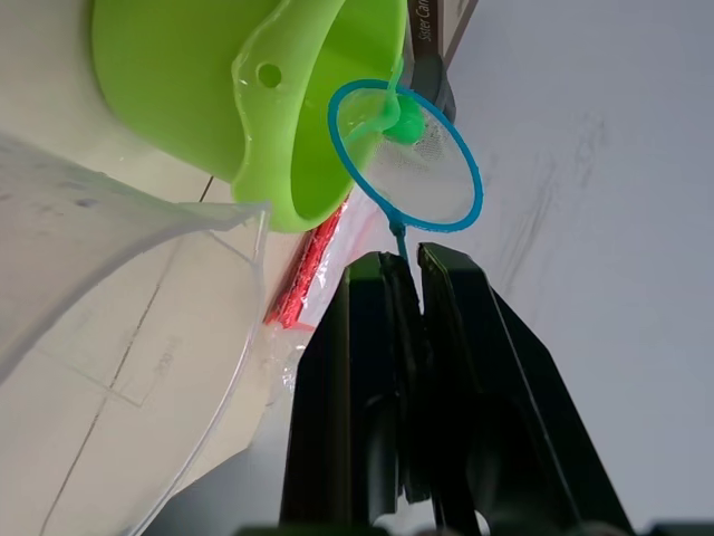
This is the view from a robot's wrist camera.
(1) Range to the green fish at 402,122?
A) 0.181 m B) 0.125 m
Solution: A)
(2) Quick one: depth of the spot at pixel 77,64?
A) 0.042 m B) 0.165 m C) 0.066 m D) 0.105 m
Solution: B)
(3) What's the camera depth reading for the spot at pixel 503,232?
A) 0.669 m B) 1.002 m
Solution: A)
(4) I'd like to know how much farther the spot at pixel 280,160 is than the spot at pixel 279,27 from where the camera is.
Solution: 0.025 m
